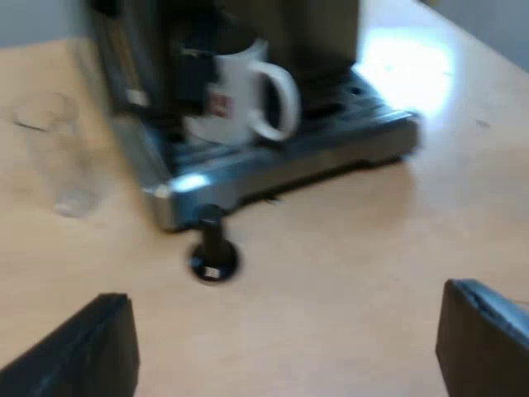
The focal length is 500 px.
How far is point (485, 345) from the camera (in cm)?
9.8
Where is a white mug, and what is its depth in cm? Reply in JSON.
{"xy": [234, 119], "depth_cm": 47.9}
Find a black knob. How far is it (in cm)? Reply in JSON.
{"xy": [216, 256], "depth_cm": 44.0}
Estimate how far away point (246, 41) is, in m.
0.453
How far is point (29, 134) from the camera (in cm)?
41.5
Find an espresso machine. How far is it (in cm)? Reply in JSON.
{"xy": [350, 128], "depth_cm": 53.2}
